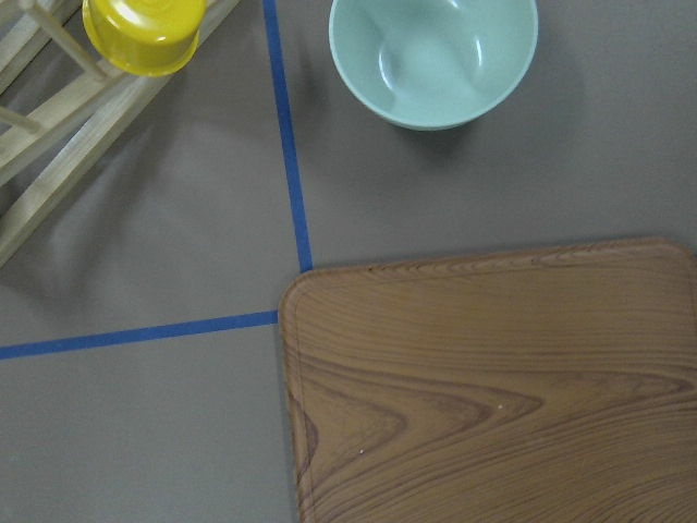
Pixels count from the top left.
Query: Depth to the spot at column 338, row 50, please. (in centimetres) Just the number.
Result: 33.2
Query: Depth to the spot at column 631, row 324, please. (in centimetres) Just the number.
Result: 34.4
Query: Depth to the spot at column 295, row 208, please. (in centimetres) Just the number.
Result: 38.5
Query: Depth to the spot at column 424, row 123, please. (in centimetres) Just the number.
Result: 32.3
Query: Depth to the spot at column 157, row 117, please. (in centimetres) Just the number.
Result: 39.9
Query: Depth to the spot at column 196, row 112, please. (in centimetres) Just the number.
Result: 39.6
